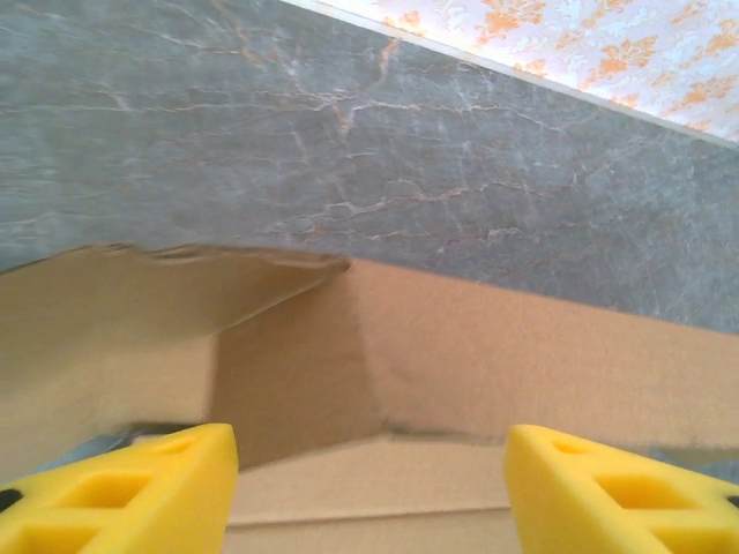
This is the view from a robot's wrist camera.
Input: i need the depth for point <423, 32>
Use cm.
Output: 37.4 centimetres from the camera.
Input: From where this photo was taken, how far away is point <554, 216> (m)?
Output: Its depth is about 0.390 metres.
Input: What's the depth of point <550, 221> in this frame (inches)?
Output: Looks like 15.2 inches.
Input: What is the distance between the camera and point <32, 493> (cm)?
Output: 6.5 centimetres from the camera.
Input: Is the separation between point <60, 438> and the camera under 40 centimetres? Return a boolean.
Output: true
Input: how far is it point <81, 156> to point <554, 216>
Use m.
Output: It's about 0.349 metres.
